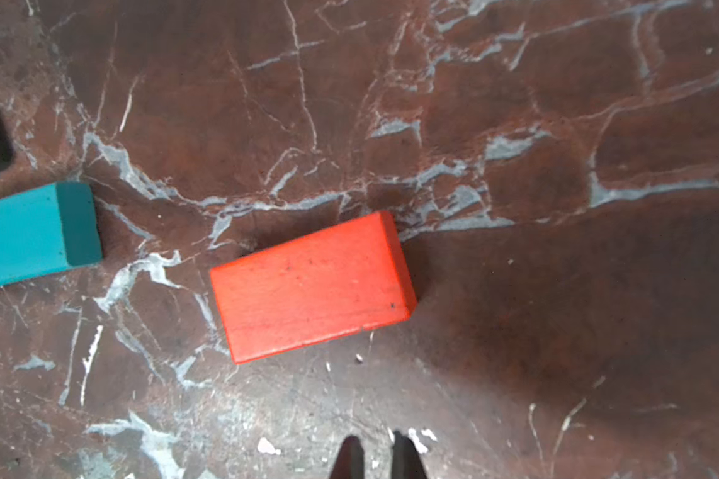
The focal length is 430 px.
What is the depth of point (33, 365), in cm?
17.5
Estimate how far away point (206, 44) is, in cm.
15.1
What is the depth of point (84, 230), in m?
0.16
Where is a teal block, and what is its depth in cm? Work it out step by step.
Position in the image: (25, 236)
Edges: (10, 196), (29, 278)
Apparent size = sqrt((29 - 10)^2 + (278 - 196)^2) = 84 px
True size ≈ 2.9 cm
Depth = focal length * true size / apparent size = 430 * 2.9 / 84 = 14.8 cm
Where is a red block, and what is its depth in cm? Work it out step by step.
Position in the image: (327, 286)
Edges: (221, 315), (404, 262)
Apparent size = sqrt((404 - 221)^2 + (315 - 262)^2) = 191 px
True size ≈ 6.0 cm
Depth = focal length * true size / apparent size = 430 * 6.0 / 191 = 13.5 cm
